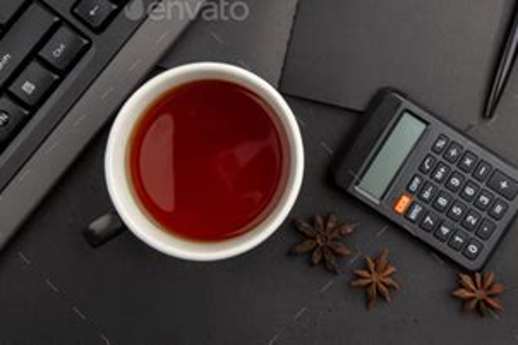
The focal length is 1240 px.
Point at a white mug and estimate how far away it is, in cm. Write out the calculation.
Position in the image: (126, 186)
Opposite edges: (88, 239), (287, 103)
Size in the image = √((287 − 88)² + (239 − 103)²) = 241 px
Physical size ≈ 11.0 cm
Distance from the camera = focal length × physical size ÷ size in the image = 1240 × 11.0 ÷ 241 = 56.6 cm
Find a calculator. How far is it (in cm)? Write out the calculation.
Position in the image: (431, 179)
Opposite edges: (357, 129), (505, 230)
Size in the image = √((505 − 357)² + (230 − 129)²) = 179 px
Physical size ≈ 9.3 cm
Distance from the camera = focal length × physical size ÷ size in the image = 1240 × 9.3 ÷ 179 = 64.4 cm
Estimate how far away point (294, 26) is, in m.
0.64
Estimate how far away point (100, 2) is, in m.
0.59
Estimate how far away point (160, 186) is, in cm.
59.5
